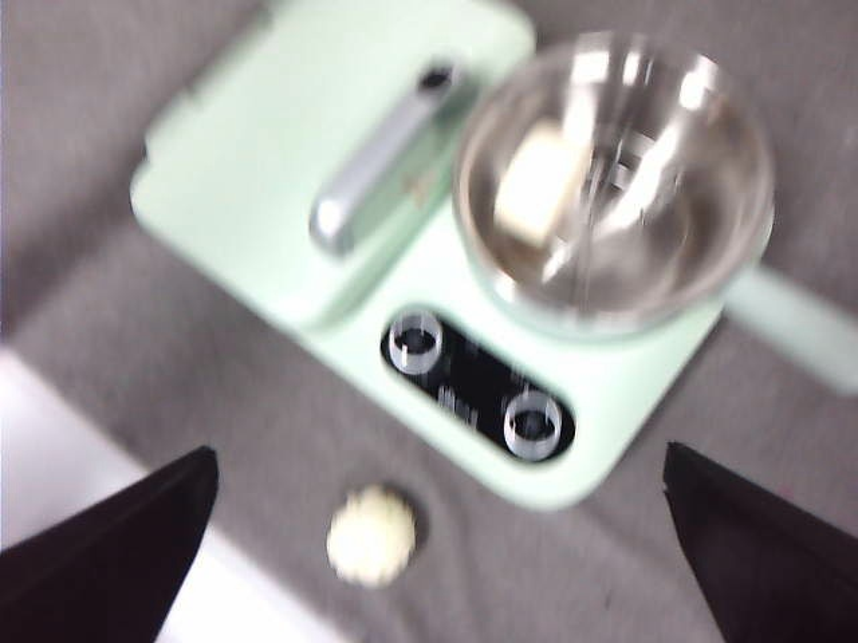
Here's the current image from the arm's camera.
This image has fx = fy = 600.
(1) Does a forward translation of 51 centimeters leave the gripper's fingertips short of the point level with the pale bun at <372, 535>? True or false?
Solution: False.
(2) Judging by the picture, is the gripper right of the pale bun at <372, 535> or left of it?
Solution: Right.
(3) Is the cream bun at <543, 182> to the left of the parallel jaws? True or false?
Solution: False.
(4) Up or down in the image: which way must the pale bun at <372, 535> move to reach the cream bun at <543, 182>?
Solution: Up.
